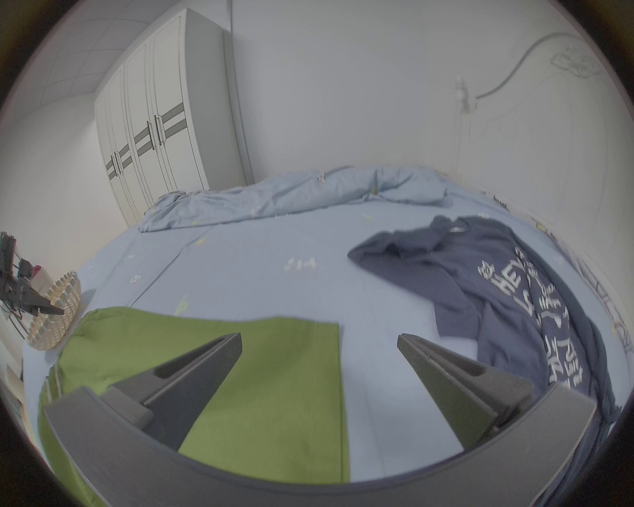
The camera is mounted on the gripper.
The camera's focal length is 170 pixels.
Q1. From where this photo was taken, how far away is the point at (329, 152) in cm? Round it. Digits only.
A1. 125

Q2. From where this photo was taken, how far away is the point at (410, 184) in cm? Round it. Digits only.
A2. 48

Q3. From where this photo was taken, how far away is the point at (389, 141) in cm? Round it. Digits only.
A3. 113

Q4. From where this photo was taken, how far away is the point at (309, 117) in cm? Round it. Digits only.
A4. 111

